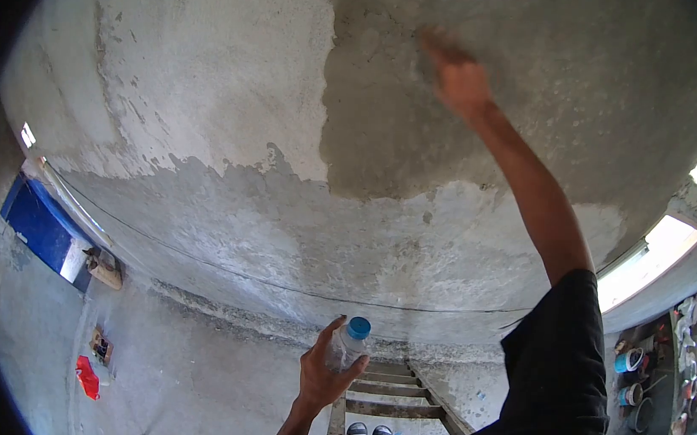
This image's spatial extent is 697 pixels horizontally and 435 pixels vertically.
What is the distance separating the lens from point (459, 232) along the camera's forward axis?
28.44 inches

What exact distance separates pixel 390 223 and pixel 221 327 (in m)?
2.271

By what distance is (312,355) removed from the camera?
35.8 cm

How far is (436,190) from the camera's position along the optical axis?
594 mm

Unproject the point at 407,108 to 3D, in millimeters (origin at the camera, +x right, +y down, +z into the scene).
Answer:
(104, -199, 435)

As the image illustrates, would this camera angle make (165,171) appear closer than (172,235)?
Yes

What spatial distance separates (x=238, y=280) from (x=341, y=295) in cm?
65.9

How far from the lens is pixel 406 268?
940mm

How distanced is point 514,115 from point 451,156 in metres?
0.163

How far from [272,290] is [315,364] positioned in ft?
3.913

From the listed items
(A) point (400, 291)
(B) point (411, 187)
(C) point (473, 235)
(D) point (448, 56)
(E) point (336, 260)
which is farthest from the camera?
(A) point (400, 291)

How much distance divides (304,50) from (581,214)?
32.03 inches

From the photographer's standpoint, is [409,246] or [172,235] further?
[172,235]

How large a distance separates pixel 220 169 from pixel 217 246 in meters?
0.602

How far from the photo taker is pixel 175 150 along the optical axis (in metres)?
0.637

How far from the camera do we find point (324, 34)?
34.5 cm

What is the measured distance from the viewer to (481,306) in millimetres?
1151

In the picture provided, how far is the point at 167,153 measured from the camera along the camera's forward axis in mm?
651

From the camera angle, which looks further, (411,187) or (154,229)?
(154,229)

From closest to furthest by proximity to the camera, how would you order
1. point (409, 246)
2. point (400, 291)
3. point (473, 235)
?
point (473, 235)
point (409, 246)
point (400, 291)

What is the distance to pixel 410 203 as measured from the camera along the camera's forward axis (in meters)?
0.656

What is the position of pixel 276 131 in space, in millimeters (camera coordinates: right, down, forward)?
(-160, -188, 537)

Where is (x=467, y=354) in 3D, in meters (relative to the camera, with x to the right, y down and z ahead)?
(1.093, 1.299, 2.023)
